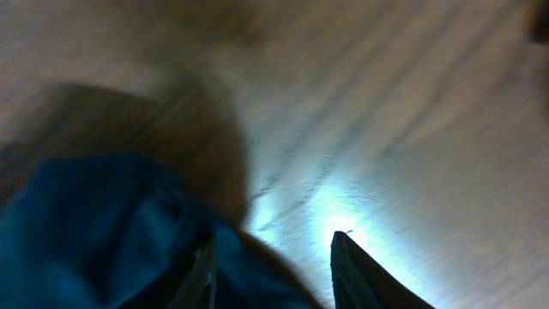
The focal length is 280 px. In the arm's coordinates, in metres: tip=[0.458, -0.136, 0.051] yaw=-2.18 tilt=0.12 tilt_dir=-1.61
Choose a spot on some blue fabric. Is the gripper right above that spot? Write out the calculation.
Blue fabric: pixel (99, 220)
Where the gripper would land: (261, 178)
Gap right in the picture ≈ -0.085 m
Gap up in the picture ≈ -0.018 m
Picture right, in the arm's axes = (cos(yaw), sin(yaw)) = (cos(-2.18), sin(-2.18)) = (-0.572, -0.820)
Picture up, in the arm's axes = (-sin(yaw), cos(yaw)) = (0.820, -0.572)
Move = gap right · picture right + gap up · picture up = -0.085 · (-0.572, -0.820) + (-0.018) · (0.820, -0.572) = (0.034, 0.080) m
New position = tip + move = (0.458, -0.136) + (0.034, 0.080) = (0.492, -0.056) m
Distance to move = √(0.034² + 0.080²) = 0.087 m
Lined up (within 0.02 m)? 0.087 ≥ 0.02, so no
